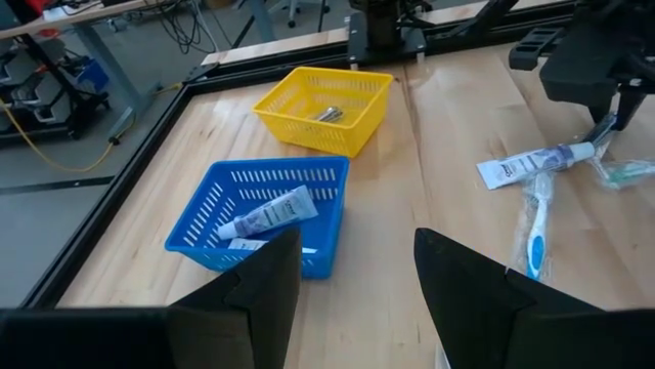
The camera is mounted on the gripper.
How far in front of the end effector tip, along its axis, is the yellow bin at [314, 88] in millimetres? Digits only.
398

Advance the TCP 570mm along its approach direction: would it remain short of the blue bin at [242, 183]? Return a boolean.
false

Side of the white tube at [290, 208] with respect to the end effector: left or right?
left

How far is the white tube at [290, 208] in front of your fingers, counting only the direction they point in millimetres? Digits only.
213

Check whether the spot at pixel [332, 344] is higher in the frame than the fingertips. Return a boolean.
false

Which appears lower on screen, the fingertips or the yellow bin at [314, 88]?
the fingertips

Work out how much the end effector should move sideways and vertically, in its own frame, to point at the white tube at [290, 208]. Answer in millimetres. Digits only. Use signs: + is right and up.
(-52, -80)

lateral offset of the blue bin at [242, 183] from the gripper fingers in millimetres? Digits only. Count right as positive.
-109

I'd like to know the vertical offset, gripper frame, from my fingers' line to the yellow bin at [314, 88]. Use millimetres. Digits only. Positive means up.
+26

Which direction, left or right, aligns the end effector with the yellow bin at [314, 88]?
left

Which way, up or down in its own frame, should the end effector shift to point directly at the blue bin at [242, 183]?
down

